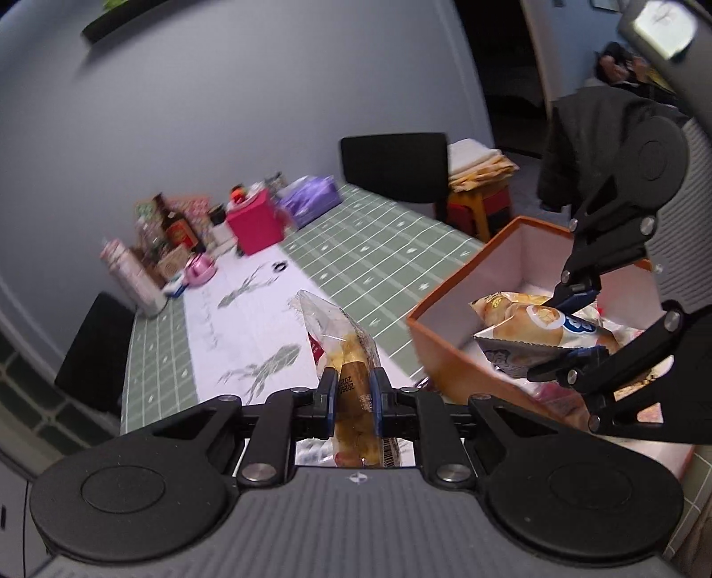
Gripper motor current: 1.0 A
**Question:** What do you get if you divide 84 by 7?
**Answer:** Dividing 84 by 7 gives 12.

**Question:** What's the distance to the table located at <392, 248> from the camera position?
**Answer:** It's 0.624 m away.

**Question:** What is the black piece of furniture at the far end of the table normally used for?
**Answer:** Sitting on

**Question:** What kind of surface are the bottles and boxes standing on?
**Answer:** A green table with a white grid pattern

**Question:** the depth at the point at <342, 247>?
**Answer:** Approximately 0.692 m.

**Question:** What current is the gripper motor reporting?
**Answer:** The gripper motor is reporting a current of 1.0 A.

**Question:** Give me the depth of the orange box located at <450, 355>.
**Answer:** The camera is 0.277 m from the orange box located at <450, 355>.

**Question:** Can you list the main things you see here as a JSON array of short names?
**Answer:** ["robot grippers", "table", "snack packets", "open box", "chairs", "bottles", "pink box", "purple package", "folded cloths", "dark jacket"]

